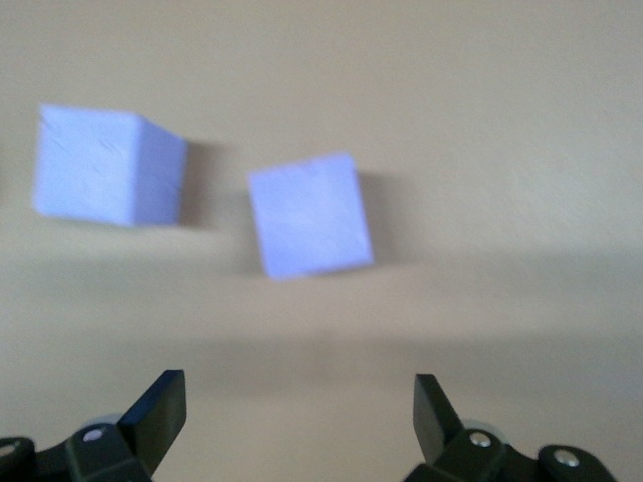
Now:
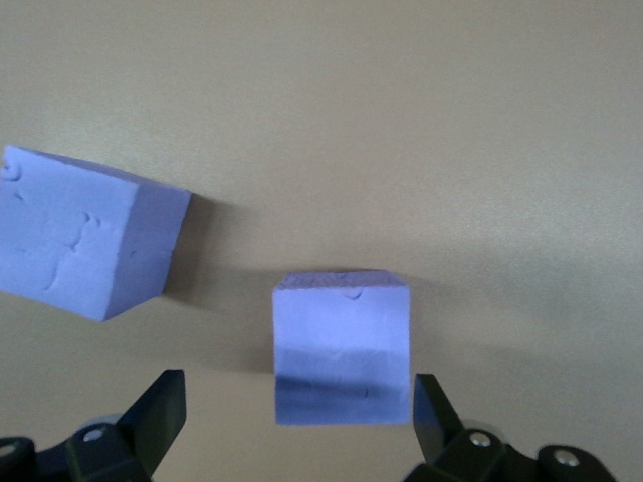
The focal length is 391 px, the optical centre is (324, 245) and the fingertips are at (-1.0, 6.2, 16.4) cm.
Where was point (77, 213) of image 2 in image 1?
[99, 146]
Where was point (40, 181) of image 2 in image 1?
[69, 128]
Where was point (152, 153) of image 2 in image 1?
[156, 113]
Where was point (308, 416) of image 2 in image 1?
[294, 265]
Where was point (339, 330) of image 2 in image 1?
[305, 199]
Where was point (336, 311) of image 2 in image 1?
[301, 186]
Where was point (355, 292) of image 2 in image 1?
[312, 168]
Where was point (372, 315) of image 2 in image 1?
[328, 183]
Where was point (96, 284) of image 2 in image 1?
[119, 195]
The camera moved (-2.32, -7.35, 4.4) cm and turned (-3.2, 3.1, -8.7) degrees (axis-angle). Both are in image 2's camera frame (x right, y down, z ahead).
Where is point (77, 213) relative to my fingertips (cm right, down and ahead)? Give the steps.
In image 1: (99, 146)
Lens distortion: small
Without the rotation = (99, 146) rotated by (3.2, -3.1, 8.7) degrees = (86, 82)
Disparity in y = 82 - 213 = -131 px
Pixels from centre = 82 - 245 = -163 px
Depth = (focal length * move down - pixels from centre * move ahead) / disparity = (391 * (-7.35) - (-163) * 4.4) / (-131) = (-2873.85 - (-717.2)) / (-131) = -2156.65 / (-131) = 16.5 cm
Right of the camera ≈ -10.6 cm
Down from the camera ≈ -1.4 cm
Offset = (right, down, depth) - fingertips = (-10.6, -1.4, 16.5) - (-1.0, 6.2, 16.4) = (-9.6, -7.6, 0.1) cm
Would the fingertips close on that exact spot? no
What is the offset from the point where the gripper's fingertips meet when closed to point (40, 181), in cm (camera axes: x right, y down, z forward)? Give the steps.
In image 1: (69, 128)
Lens distortion: small
Without the rotation = (69, 128) rotated by (3.2, -3.1, 8.7) degrees = (56, 57)
Disparity in y = 57 - 181 = -124 px
Pixels from centre = 57 - 245 = -188 px
Depth = (focal length * move down - pixels from centre * move ahead) / disparity = (391 * (-7.35) - (-188) * 4.4) / (-124) = (-2873.85 - (-827.2)) / (-124) = -2046.65 / (-124) = 16.5 cm
Right of the camera = (x - centre x) * depth / focal length = (40 - 324) * 16.5 / 391 = -12.0 cm
Down from the camera = (y - centre y) * depth / focal length = (181 - 245) * 16.5 / 391 = -2.7 cm
Offset = (right, down, depth) - fingertips = (-12.0, -2.7, 16.5) - (-1.0, 6.2, 16.4) = (-11.0, -8.9, 0.1) cm
Would the fingertips close on that exact spot? no
